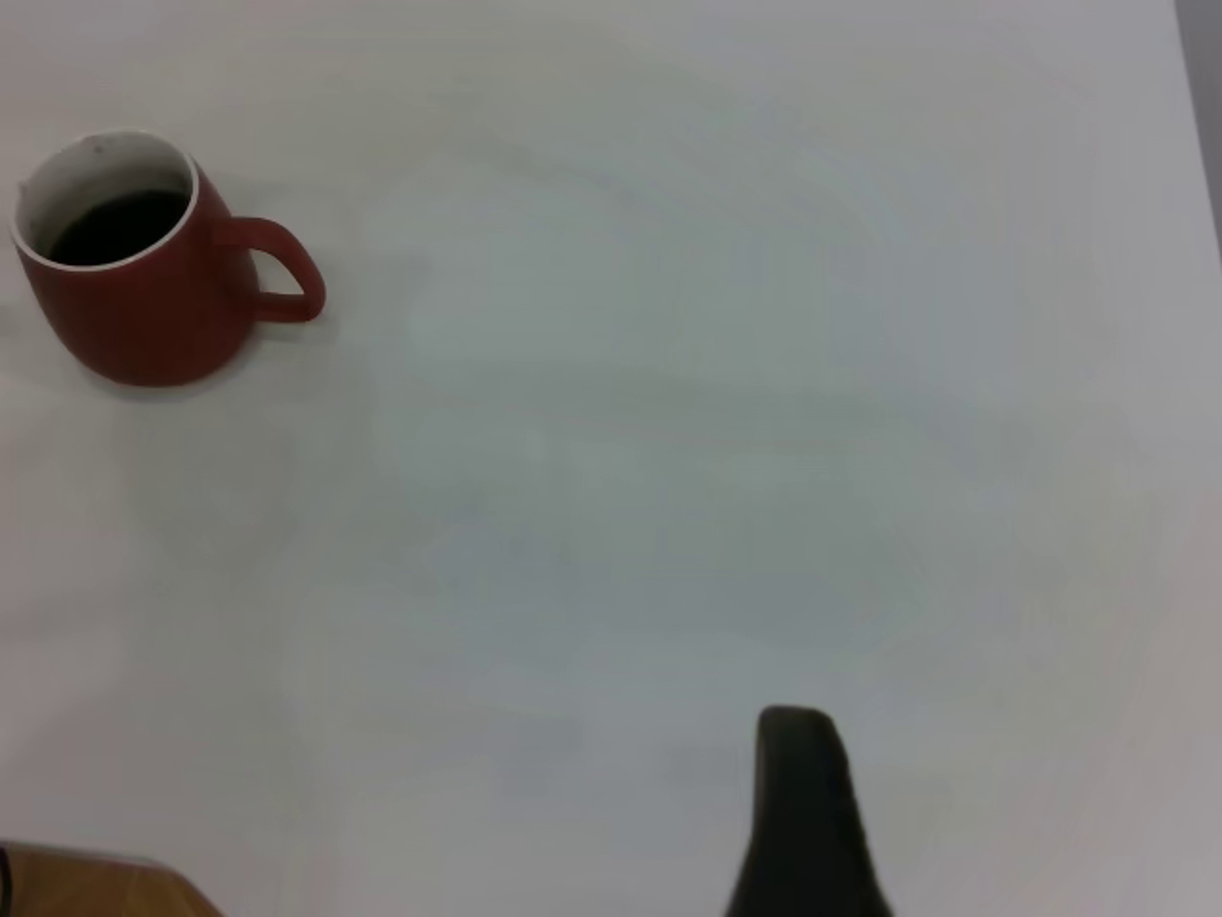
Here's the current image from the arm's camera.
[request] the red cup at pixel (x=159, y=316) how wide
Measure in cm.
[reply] 9.0 cm, roughly.
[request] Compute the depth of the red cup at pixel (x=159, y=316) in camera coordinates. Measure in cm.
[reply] I'd say 51.6 cm.
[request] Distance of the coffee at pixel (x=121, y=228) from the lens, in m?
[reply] I'd say 0.553 m.
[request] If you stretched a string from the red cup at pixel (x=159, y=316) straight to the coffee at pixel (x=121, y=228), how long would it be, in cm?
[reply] Approximately 6.7 cm.
